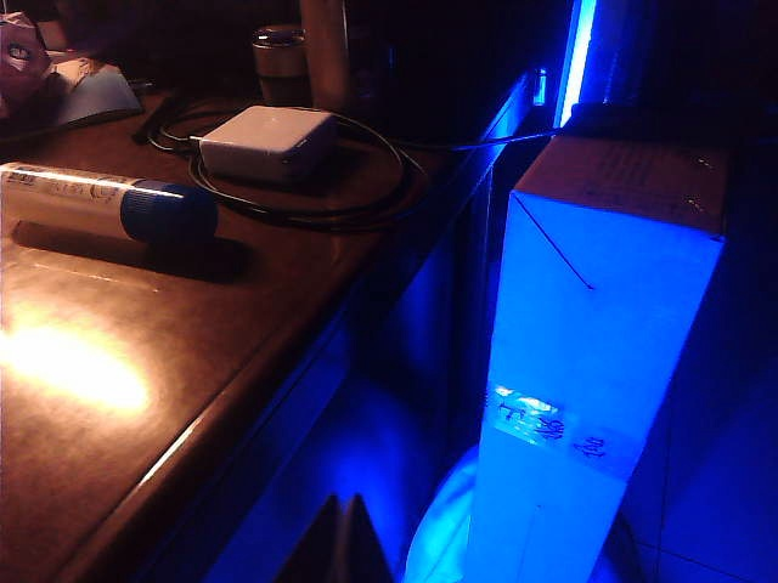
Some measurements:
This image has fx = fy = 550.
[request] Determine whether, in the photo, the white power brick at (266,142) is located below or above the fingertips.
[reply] above
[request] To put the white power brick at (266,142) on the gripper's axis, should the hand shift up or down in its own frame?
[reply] down
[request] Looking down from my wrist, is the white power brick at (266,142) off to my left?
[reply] yes
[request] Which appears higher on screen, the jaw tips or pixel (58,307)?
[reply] pixel (58,307)
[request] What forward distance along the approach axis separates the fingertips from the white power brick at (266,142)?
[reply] roughly 337 mm
